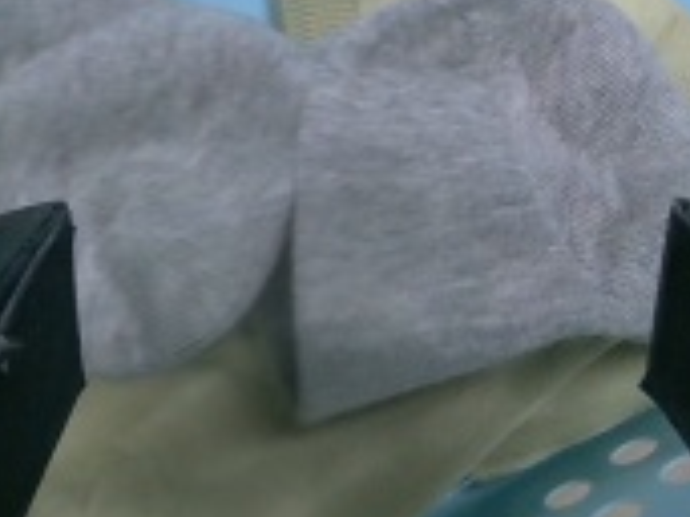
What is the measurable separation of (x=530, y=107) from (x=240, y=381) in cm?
7.0

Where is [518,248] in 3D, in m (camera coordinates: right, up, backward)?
(0.027, 0.002, -0.139)

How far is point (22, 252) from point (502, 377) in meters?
0.097

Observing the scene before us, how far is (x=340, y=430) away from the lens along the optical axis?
0.525ft

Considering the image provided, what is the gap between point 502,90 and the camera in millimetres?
142

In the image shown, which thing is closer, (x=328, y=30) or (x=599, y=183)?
(x=599, y=183)

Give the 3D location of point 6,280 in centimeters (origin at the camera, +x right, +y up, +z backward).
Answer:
(-3.1, -0.2, -7.9)

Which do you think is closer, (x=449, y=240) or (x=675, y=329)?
(x=675, y=329)

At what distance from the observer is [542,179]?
14.0 cm

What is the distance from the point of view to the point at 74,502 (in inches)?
5.87

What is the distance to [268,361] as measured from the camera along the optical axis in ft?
0.519

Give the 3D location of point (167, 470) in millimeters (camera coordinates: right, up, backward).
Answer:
(-31, -37, -154)

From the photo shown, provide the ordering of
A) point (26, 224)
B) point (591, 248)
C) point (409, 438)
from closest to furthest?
1. point (26, 224)
2. point (591, 248)
3. point (409, 438)

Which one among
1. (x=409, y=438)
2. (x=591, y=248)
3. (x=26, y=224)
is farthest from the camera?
(x=409, y=438)

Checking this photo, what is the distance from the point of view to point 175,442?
157 millimetres

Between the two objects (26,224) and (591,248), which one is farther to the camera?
(591,248)

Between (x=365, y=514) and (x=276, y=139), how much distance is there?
0.066m

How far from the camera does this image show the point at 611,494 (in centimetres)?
15.2

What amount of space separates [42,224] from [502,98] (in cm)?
8.1

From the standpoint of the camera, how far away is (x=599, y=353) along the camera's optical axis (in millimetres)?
165

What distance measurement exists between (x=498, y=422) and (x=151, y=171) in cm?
7.5

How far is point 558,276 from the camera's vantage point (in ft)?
0.461

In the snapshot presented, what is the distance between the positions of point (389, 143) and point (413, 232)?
1.4 cm
